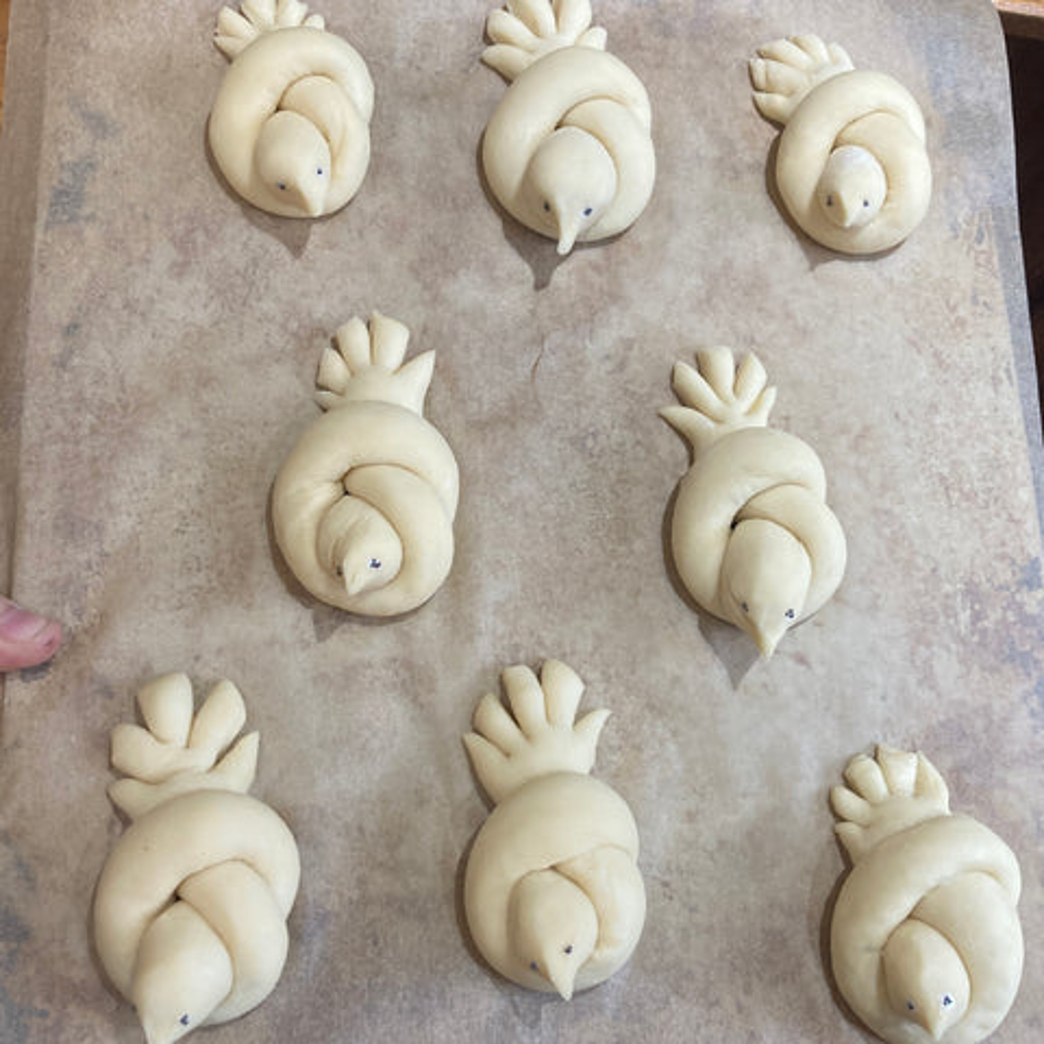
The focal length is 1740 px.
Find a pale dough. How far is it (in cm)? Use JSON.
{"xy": [551, 842], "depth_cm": 55.4}
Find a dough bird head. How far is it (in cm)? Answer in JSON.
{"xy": [764, 581], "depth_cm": 58.0}
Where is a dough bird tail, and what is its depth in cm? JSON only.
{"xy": [181, 747], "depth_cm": 56.7}
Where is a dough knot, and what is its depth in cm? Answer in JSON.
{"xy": [842, 146], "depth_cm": 66.1}
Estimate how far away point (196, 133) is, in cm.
63.8
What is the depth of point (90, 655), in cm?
58.2
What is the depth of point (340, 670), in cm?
59.2
